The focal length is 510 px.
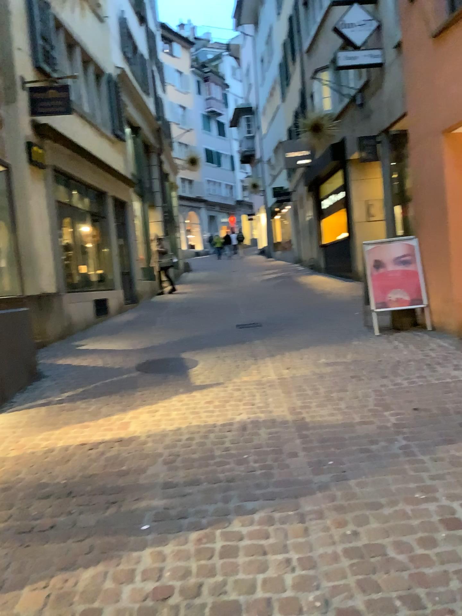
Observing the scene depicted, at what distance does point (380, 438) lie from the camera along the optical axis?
3.24m

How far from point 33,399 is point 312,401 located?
7.99 ft

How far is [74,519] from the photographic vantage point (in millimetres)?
2551

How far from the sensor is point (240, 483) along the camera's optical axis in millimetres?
2801

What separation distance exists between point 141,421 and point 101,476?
2.92 ft

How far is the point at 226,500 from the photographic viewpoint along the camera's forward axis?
104 inches

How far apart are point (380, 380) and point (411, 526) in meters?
2.22

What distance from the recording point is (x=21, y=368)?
4.84 metres

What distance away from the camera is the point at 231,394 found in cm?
441

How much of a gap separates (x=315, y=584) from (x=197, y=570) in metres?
0.48

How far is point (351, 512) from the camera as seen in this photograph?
243cm

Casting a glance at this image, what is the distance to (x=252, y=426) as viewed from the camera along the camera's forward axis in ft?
12.0

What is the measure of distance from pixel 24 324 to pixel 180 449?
240 centimetres

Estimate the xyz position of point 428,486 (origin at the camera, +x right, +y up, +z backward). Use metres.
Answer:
(1.01, -0.94, -2.60)

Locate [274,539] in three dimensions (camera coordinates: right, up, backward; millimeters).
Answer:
(197, -1054, -2264)

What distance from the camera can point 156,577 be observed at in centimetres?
206

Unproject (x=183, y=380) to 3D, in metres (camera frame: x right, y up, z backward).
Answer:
(-0.46, -0.76, -4.95)
